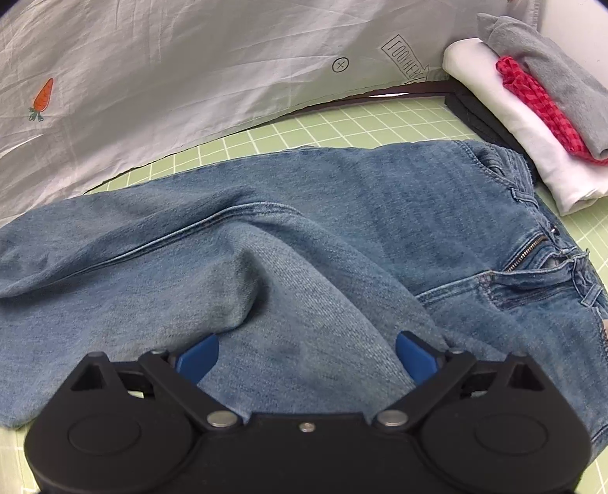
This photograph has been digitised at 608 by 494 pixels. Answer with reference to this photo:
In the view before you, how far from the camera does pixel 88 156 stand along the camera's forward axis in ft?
1.136

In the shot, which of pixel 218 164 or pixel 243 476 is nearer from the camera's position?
pixel 243 476

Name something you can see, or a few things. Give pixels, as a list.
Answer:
- jeans [304, 242]

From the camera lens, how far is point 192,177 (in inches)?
12.27

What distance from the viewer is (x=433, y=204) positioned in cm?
24.3

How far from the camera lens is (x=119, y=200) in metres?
0.297

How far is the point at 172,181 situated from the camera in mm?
312

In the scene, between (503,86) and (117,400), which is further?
(503,86)

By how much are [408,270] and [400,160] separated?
129 millimetres

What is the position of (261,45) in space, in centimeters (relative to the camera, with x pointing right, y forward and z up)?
(-5.9, 32.5, 27.7)

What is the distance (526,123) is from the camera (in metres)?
0.264

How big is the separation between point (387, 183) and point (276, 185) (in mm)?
110

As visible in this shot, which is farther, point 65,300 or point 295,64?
point 295,64

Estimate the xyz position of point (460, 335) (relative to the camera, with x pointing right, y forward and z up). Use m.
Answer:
(0.104, 0.167, -0.058)

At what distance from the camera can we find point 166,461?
0.125 ft

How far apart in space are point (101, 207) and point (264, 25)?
0.315 meters

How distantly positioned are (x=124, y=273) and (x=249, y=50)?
32.1 centimetres

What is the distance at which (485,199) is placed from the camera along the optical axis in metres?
0.236
